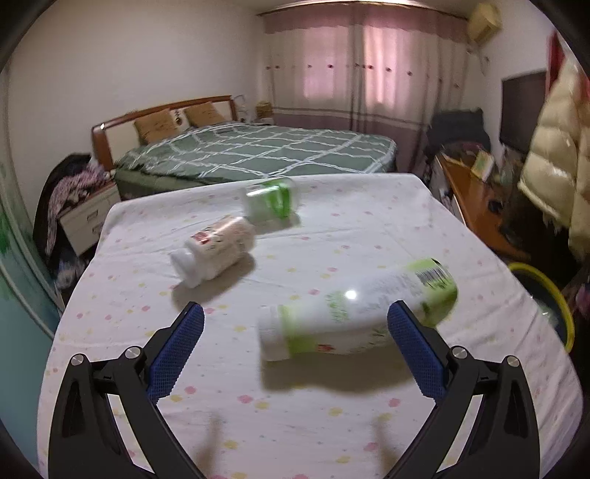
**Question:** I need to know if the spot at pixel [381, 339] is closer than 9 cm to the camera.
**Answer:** no

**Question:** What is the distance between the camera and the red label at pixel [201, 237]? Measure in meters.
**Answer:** around 0.205 m

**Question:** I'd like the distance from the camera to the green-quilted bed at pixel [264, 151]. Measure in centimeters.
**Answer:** around 141.0 cm

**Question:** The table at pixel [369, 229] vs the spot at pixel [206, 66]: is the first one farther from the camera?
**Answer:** no

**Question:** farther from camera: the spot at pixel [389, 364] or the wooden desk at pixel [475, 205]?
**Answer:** the wooden desk at pixel [475, 205]

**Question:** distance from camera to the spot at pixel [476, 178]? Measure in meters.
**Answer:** around 1.203 m

